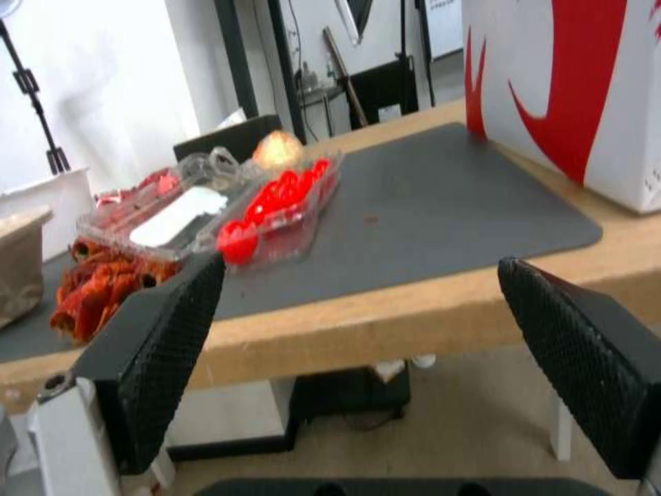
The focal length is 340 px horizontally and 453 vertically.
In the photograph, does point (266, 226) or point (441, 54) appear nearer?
point (266, 226)

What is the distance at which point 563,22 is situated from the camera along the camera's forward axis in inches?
8.35

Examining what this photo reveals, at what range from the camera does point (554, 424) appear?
89.6 centimetres

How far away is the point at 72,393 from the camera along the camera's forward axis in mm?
65

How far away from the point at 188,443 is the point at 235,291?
1.214 meters

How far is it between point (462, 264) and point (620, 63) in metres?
0.115

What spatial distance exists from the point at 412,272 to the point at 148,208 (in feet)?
0.899

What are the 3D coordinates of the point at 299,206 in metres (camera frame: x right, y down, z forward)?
(-0.025, -0.024, 0.255)

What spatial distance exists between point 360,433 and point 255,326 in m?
1.015

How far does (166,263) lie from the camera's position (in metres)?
0.278

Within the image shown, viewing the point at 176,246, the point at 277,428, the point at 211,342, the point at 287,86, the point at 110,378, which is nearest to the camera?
the point at 110,378

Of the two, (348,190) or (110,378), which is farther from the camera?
(348,190)

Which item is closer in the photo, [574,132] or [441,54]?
[574,132]

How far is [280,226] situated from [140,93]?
2.471 ft

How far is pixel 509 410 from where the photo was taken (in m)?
1.037

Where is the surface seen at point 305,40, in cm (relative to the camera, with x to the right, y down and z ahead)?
(-21.1, -122.5, 264.1)

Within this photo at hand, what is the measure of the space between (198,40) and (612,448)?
102.6 cm

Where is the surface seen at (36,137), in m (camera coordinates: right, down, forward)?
(-0.811, -0.227, 0.915)

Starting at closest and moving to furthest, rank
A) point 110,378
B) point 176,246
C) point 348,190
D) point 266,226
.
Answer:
point 110,378
point 266,226
point 176,246
point 348,190

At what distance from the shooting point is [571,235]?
0.626 ft

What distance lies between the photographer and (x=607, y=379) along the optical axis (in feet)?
0.248

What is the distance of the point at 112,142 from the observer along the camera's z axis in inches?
35.25

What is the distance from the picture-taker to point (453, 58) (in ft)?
8.084
